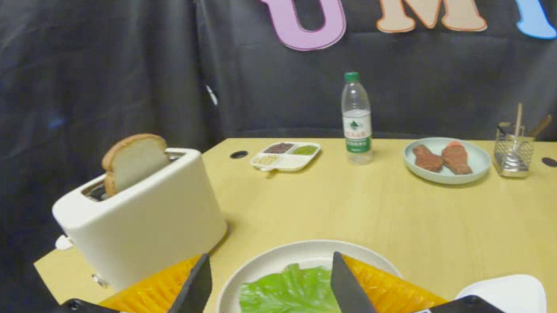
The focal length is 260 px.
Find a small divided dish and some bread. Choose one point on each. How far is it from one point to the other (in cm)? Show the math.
Small divided dish: pixel (284, 156), depth ≈ 67.8 cm
Bread: pixel (133, 160), depth ≈ 25.3 cm
Offset in the image plane ≈ 17.4 cm
Depth offset = 67.8 − 25.3 = 42.5 cm
Straight-line distance = √(offset in the image plane² + depth offset²) = √(17.4² + 42.5²) = 45.9 cm
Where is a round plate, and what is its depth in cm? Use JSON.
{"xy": [308, 253], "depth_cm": 32.7}
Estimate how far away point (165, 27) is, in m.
0.831
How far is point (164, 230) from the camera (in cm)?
28.1
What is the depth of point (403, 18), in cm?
63.8
